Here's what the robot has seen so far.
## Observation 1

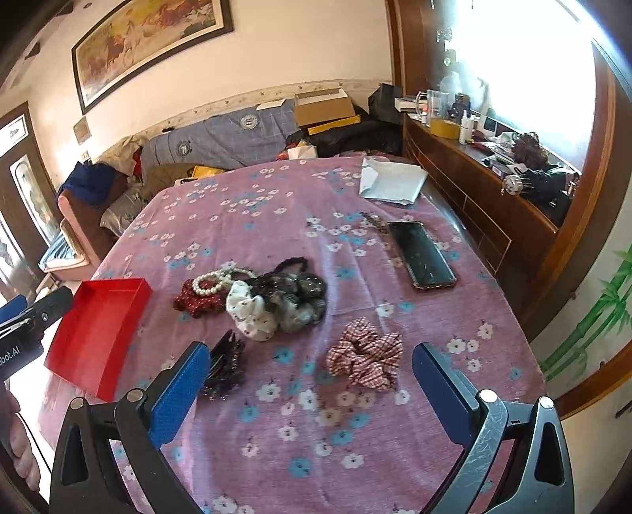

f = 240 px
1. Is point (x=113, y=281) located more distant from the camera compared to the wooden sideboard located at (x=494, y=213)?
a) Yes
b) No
b
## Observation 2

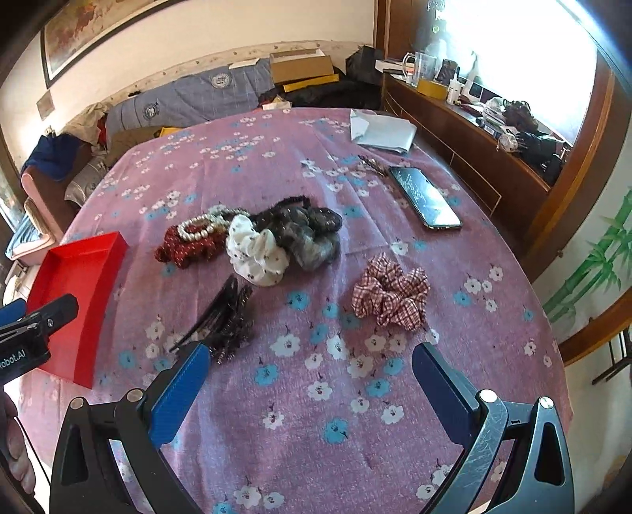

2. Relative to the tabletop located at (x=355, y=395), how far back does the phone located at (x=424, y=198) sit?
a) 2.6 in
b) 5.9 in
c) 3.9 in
b
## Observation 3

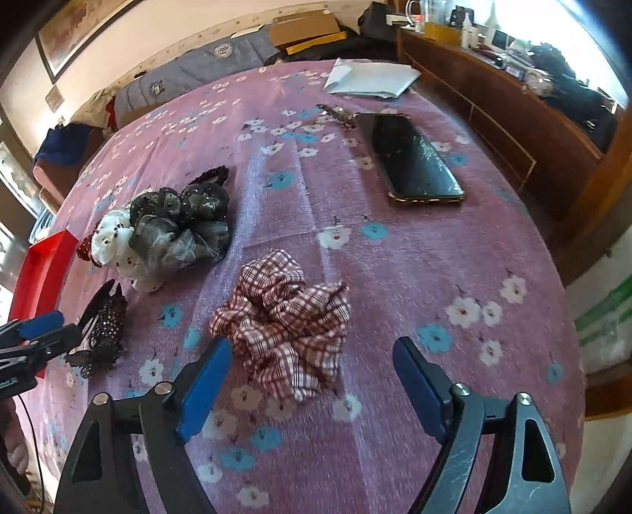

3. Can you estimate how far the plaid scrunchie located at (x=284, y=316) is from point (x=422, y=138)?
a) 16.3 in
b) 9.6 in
b
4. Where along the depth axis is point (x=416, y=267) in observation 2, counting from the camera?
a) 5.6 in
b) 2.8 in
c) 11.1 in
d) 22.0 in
c
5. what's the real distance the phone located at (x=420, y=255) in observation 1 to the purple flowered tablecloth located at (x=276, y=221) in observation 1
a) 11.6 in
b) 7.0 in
a
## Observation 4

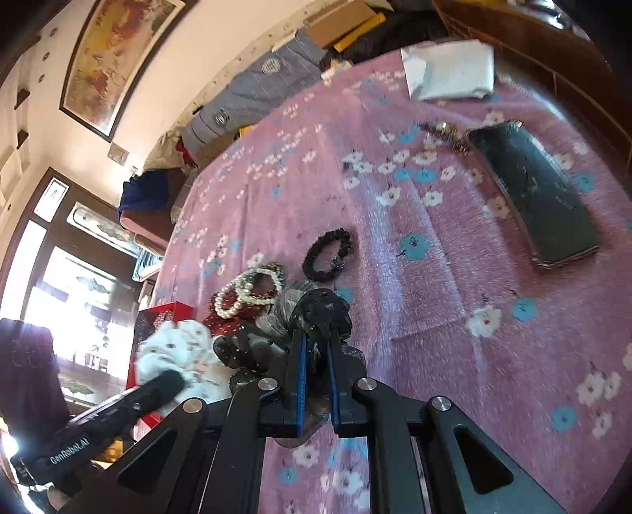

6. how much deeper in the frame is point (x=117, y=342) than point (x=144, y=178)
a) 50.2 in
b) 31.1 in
a
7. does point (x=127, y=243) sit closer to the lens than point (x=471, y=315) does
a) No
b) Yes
a
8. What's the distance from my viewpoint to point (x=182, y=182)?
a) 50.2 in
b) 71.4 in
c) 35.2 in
b
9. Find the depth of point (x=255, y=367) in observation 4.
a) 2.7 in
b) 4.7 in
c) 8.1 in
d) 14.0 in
b
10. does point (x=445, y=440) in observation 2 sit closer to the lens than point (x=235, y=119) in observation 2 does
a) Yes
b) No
a
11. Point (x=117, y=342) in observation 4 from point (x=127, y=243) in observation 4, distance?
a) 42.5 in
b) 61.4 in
b
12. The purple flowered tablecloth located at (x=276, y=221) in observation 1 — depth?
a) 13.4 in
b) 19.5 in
b
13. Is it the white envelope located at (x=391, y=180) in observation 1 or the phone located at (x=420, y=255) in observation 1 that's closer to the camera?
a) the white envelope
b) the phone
b
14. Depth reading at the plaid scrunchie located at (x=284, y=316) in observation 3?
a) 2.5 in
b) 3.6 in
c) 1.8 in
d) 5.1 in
d
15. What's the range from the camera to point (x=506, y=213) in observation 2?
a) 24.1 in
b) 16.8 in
b
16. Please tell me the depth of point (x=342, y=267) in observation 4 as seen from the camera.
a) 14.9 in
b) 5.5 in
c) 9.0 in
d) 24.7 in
c
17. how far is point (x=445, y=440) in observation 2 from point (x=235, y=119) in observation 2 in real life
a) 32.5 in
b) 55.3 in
a
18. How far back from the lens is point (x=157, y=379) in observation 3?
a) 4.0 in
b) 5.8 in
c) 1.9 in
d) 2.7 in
b
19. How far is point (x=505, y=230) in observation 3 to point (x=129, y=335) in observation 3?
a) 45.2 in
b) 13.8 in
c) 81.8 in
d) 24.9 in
b
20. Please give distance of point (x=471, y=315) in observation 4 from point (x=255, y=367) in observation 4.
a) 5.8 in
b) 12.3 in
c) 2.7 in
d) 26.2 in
a
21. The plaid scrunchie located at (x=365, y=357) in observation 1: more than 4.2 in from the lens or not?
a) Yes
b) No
a
